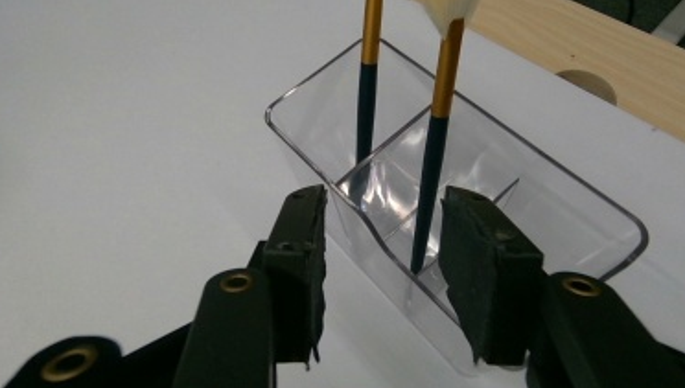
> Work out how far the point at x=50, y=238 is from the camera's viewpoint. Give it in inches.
10.7 inches
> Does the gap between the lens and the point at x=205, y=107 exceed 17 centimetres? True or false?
true
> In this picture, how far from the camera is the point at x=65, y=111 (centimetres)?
32.3 centimetres
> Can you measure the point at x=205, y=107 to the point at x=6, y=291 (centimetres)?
17.7 centimetres
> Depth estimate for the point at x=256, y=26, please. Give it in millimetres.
333 millimetres
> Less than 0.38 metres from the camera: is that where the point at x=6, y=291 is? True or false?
true
